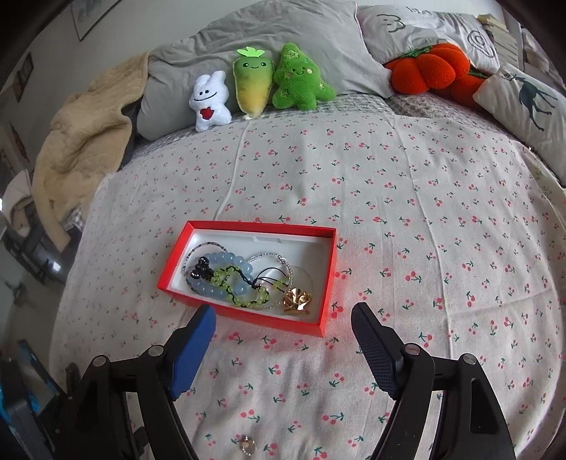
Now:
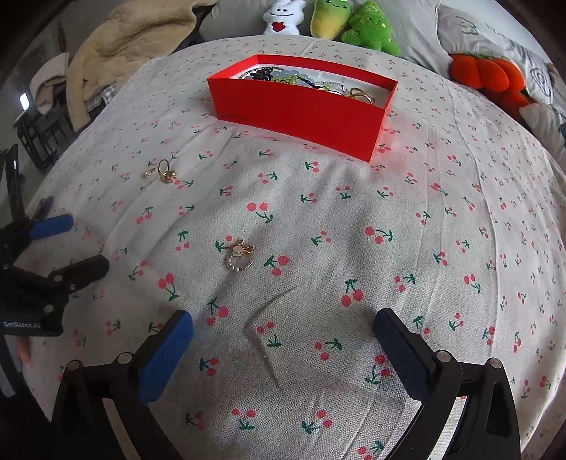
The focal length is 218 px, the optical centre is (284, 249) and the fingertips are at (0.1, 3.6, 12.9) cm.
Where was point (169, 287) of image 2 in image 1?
out of view
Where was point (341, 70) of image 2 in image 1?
[275, 228]
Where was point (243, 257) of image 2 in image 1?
[250, 446]
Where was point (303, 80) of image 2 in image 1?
[240, 273]
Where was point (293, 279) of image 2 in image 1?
[281, 456]
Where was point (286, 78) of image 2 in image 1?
[223, 268]
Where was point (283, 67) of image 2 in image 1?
[218, 237]
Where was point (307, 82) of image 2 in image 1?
[244, 279]
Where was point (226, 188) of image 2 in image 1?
[221, 400]
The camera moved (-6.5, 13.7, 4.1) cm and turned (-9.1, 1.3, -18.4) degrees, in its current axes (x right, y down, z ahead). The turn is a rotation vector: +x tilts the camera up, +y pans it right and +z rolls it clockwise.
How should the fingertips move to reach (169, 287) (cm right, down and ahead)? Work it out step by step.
Same point in image 1: out of view, so can't triangulate
Estimated depth: about 11.3 cm
Right of the camera: about -6.7 cm
Down from the camera: about 2.3 cm
Offset = (right, down, depth) - fingertips = (-6.7, 2.3, 11.3) - (0.1, 3.6, 12.9) = (-6.8, -1.3, -1.6) cm
Would closing now pinch that exact spot? no
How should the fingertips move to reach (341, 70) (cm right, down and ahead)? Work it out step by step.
Same point in image 1: (275, 228)
Lens distortion: too large to triangulate
Estimated depth: about 17.2 cm
Right of the camera: about 6.2 cm
Down from the camera: about -19.3 cm
Offset = (right, down, depth) - fingertips = (6.2, -19.3, 17.2) - (0.1, 3.6, 12.9) = (6.1, -22.9, 4.3) cm
Would closing now pinch that exact spot? no
